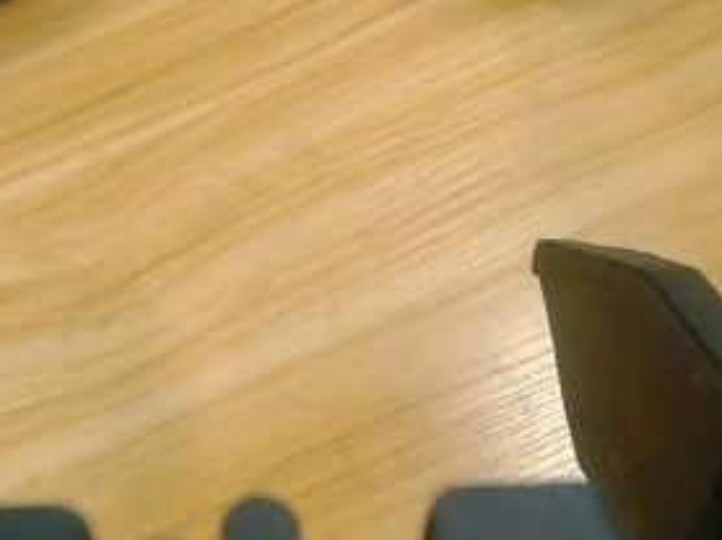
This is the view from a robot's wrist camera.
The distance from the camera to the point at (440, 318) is 0.257 m.
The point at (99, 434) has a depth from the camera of 0.233 m.
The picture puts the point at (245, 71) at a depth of 0.265 m.
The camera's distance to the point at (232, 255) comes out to 0.251 m.
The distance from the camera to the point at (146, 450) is 0.234 m.
